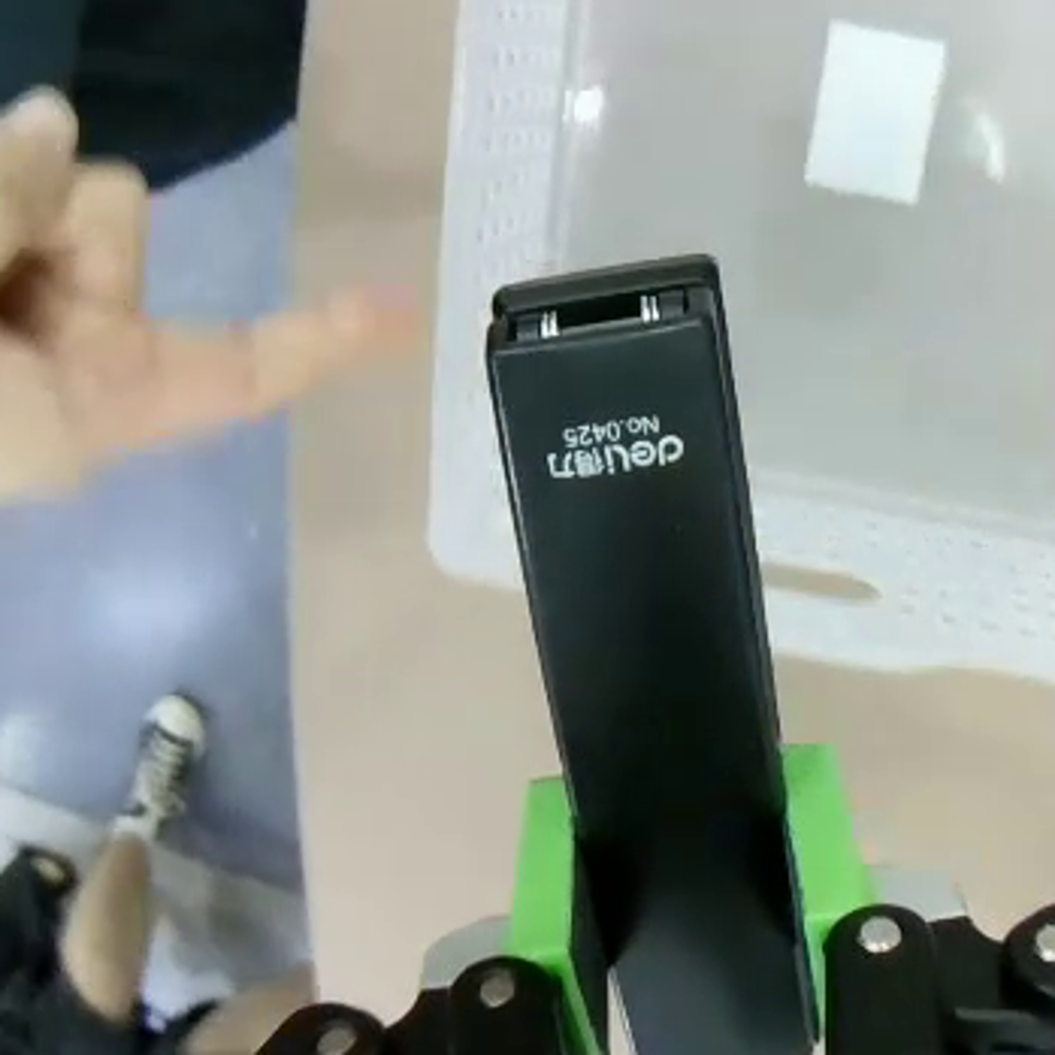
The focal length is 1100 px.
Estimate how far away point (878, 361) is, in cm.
34.7
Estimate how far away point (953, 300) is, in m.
0.335
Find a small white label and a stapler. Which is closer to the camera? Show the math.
Small white label: pixel (875, 113), depth ≈ 31.4 cm
Stapler: pixel (663, 684), depth ≈ 13.1 cm
Depths: 13.1 < 31.4
Answer: stapler
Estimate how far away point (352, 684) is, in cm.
43.8
